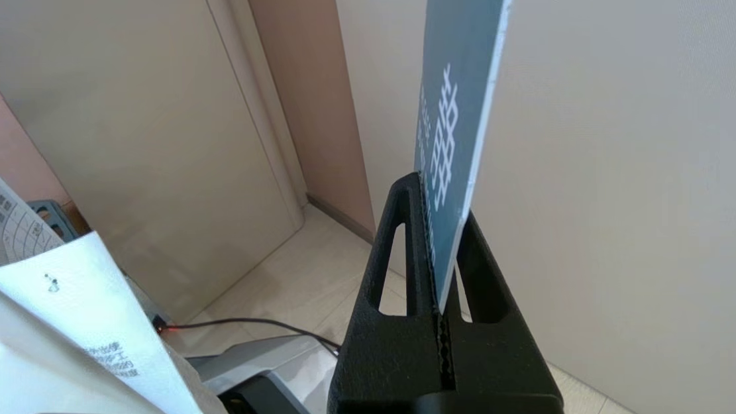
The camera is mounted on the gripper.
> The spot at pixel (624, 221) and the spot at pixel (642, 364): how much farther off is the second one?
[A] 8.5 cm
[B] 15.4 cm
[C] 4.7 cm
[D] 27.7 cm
B
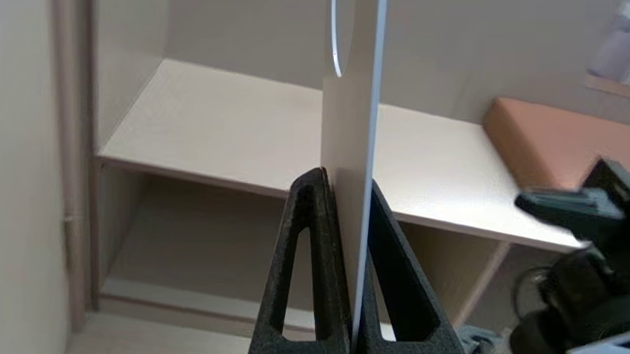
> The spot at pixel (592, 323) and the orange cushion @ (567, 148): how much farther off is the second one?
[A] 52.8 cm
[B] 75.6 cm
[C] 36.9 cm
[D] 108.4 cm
B
